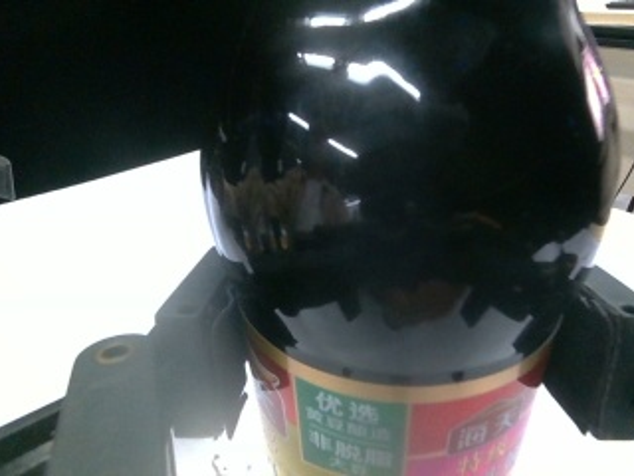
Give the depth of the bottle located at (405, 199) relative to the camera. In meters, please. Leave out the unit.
0.047
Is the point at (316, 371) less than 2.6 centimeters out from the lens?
no
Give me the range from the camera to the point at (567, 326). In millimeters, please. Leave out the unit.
78
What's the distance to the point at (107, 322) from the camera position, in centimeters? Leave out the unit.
27.8
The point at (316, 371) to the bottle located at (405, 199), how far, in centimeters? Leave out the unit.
3.1
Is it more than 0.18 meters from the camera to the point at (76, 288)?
yes
